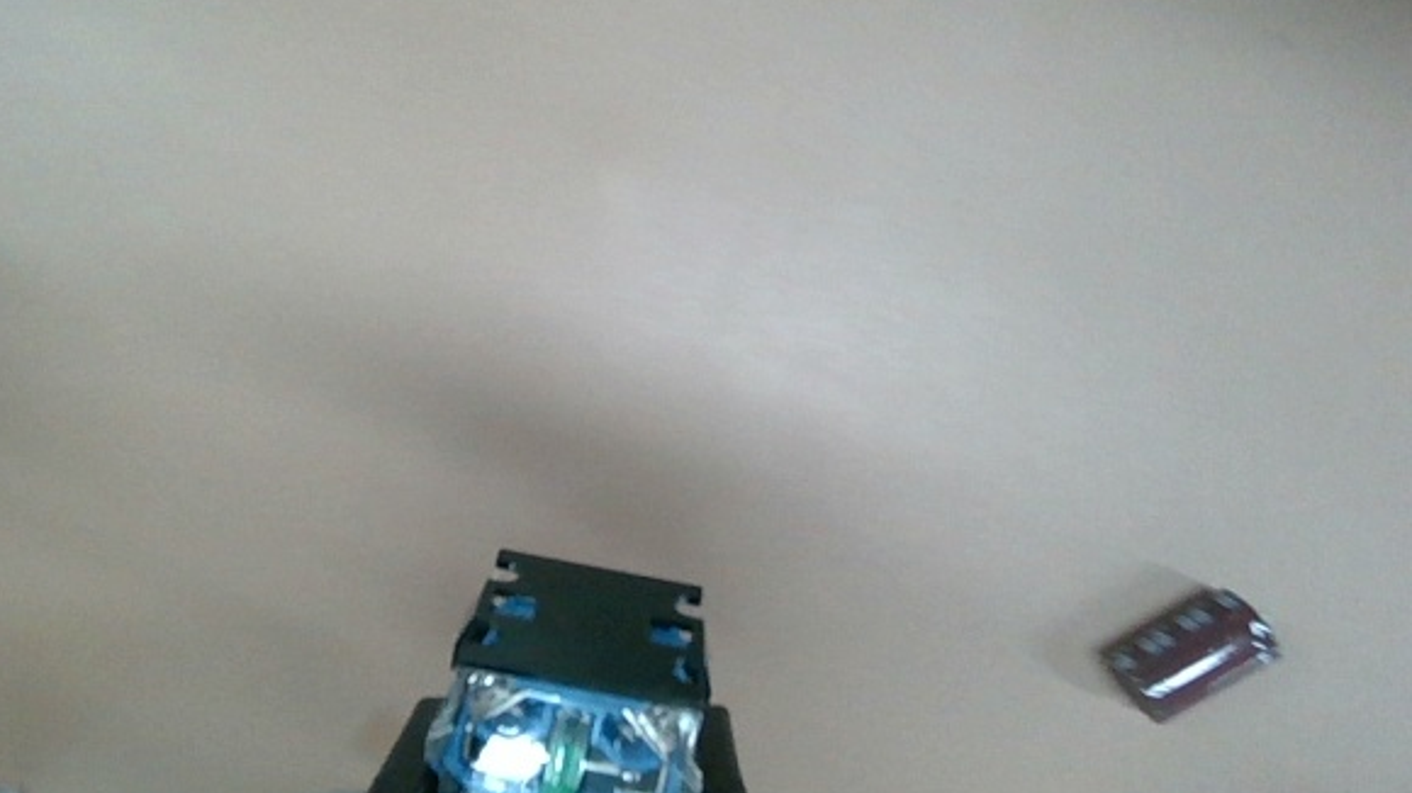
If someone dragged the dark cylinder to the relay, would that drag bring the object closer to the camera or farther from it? Closer.
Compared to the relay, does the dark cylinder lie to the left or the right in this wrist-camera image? Right.
